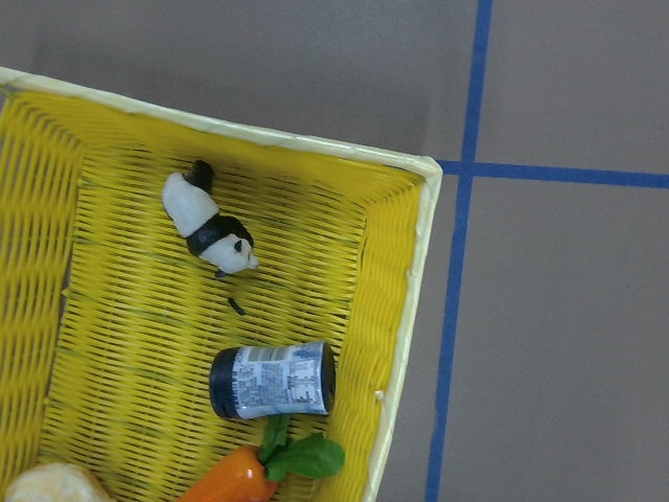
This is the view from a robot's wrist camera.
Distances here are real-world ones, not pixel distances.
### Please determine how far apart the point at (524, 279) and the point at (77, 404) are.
34.8 centimetres

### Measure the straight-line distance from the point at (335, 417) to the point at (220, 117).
23.3 centimetres

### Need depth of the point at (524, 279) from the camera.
35.1 centimetres

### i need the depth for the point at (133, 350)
36.4 centimetres

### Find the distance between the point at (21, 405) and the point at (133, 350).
8.9 centimetres

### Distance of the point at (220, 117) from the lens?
35.4 centimetres

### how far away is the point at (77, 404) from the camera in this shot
36.8 centimetres

